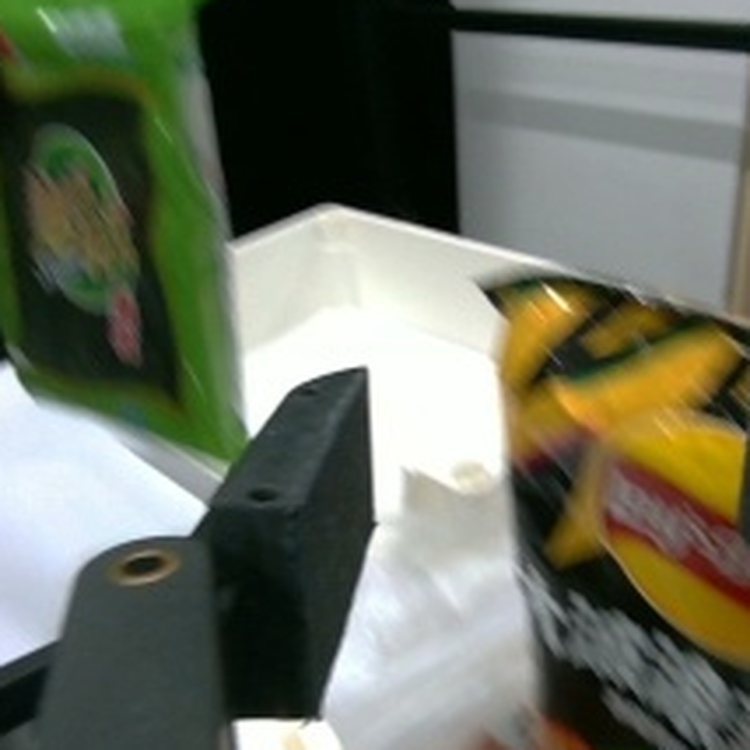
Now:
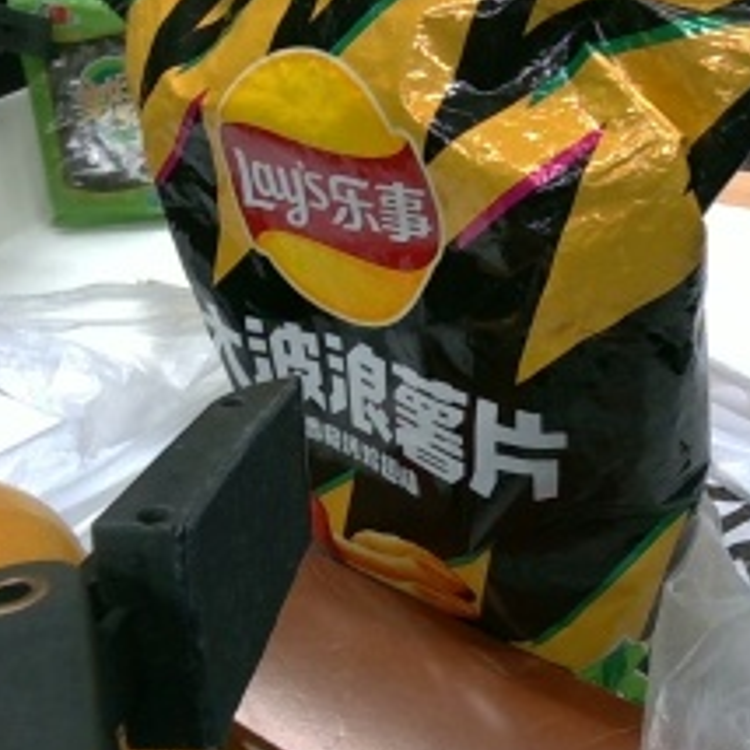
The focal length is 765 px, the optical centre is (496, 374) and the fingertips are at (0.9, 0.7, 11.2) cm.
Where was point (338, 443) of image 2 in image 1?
[649, 735]
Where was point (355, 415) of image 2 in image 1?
[679, 720]
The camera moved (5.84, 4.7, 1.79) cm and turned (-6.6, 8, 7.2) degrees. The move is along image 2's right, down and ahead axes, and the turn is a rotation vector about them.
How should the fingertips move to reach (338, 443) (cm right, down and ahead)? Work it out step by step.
Same point in image 1: (649, 735)
Lens distortion: small
With the camera's turn undone = (649, 735) rotated by (6.6, -8, -7.2) degrees = (572, 613)
Disparity in x = 572 - 338 = 234 px
Pixels from centre = 572 - 496 = 76 px
Depth = (focal length × move right - pixels from centre × move ahead) / disparity = (765 × 5.84 - 76 × 1.79) / 234 = (4467.6 - 136.04) / 234 = 4331.56 / 234 = 18.5 cm
Right of the camera = (x - centre x) × depth / focal length = (338 - 496) × 18.5 / 765 = -3.8 cm
Down from the camera = (y - centre y) × depth / focal length = (443 - 374) × 18.5 / 765 = 1.7 cm
From the fingertips = (right, down, depth) - fingertips = (-3.8, 1.7, 18.5) - (0.9, 0.7, 11.2) = (-4.7, 1.0, 7.3) cm
Between the fingers? no
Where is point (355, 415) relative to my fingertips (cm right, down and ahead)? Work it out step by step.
Same point in image 1: (679, 720)
Lens distortion: small
With the camera's turn undone = (679, 720) rotated by (6.6, -8, -7.2) degrees = (597, 594)
Disparity in x = 597 - 355 = 242 px
Pixels from centre = 597 - 496 = 101 px
Depth = (focal length × move right - pixels from centre × move ahead) / disparity = (765 × 5.84 - 101 × 1.79) / 242 = (4467.6 - 180.79) / 242 = 4286.81 / 242 = 17.7 cm
Right of the camera = (x - centre x) × depth / focal length = (355 - 496) × 17.7 / 765 = -3.3 cm
Down from the camera = (y - centre y) × depth / focal length = (415 - 374) × 17.7 / 765 = 0.9 cm
From the fingertips = (right, down, depth) - fingertips = (-3.3, 0.9, 17.7) - (0.9, 0.7, 11.2) = (-4.2, 0.2, 6.5) cm
Between the fingers? no
